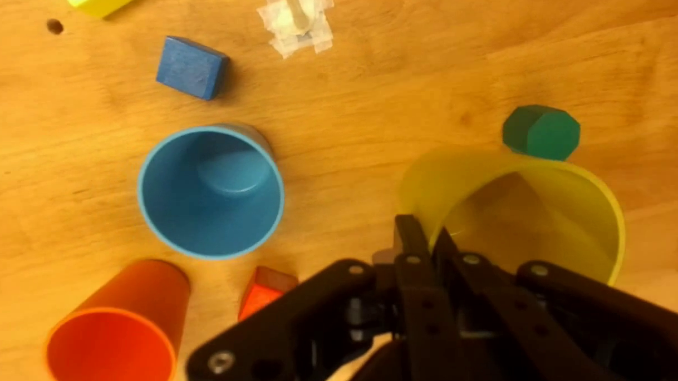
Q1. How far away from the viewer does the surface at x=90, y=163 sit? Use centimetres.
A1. 29.6

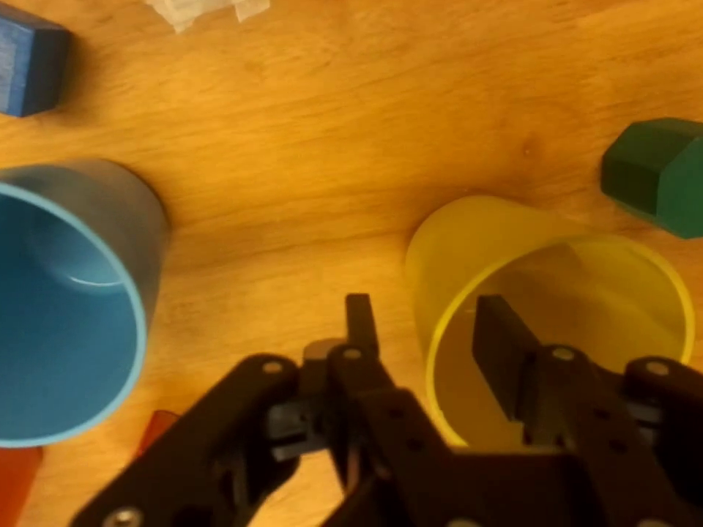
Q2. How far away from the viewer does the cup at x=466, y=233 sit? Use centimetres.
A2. 18.0

